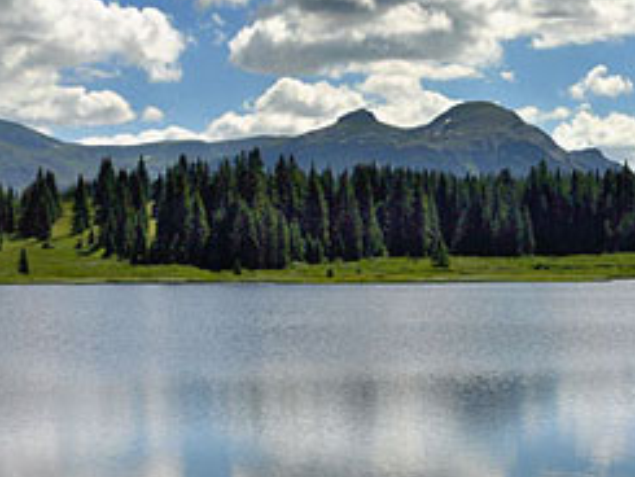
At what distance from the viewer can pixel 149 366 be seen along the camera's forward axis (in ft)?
196

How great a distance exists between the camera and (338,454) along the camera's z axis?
35.8 metres

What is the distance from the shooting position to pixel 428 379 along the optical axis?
55347mm

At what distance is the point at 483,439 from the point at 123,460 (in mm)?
11604

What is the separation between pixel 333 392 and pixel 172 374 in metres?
9.33

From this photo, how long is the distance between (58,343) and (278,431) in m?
36.6

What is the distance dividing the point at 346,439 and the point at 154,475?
27.7 ft

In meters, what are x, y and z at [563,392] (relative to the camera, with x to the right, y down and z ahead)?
(9.50, 6.12, 51.81)

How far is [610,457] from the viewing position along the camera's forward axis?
121 feet

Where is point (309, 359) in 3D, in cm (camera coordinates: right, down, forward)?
(-51, 621, 6487)

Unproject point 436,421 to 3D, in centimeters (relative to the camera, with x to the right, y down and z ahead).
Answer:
(384, 611, 4292)

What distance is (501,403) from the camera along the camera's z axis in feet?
158

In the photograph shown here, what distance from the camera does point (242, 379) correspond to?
5454 cm

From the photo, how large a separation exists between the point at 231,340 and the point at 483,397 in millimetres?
30018

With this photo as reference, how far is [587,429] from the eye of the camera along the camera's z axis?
42.2m

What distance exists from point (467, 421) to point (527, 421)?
2.00 meters

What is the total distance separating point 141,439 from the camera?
37.5 meters

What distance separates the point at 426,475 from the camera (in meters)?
33.0
